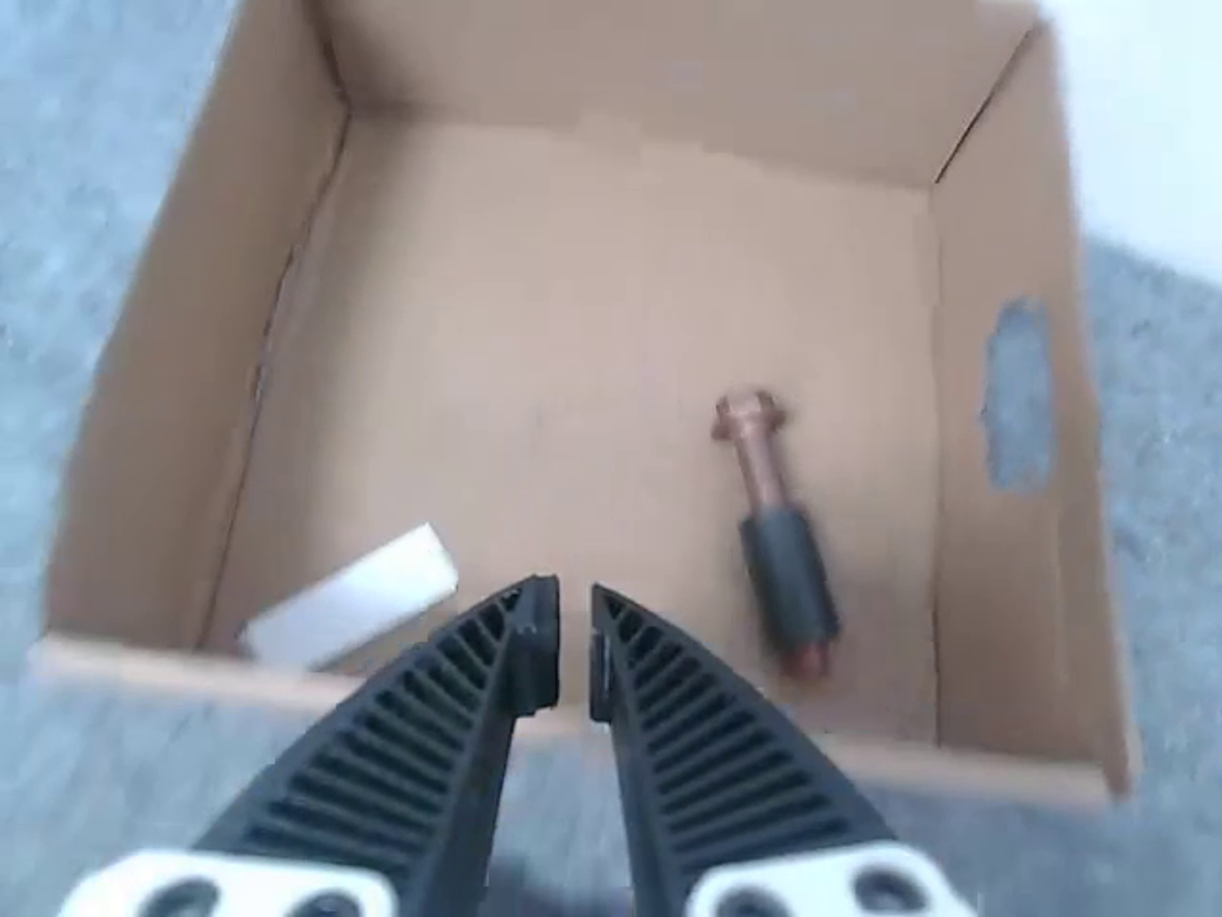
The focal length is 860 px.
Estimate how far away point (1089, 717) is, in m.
0.164
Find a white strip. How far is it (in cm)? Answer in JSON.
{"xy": [354, 598], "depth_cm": 21.2}
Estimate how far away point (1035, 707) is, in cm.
18.1
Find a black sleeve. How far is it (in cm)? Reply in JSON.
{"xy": [781, 545], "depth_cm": 21.4}
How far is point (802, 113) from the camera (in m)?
0.248
